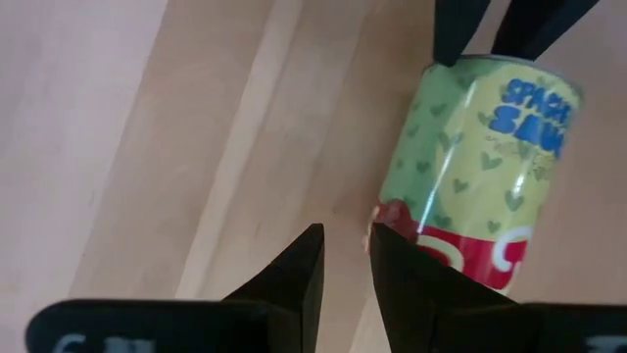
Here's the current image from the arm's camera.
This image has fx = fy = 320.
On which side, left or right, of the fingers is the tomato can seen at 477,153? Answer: Right.
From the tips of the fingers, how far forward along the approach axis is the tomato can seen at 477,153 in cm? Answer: 1.2cm.
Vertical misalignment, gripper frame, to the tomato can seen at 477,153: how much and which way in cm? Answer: 2.6cm up.
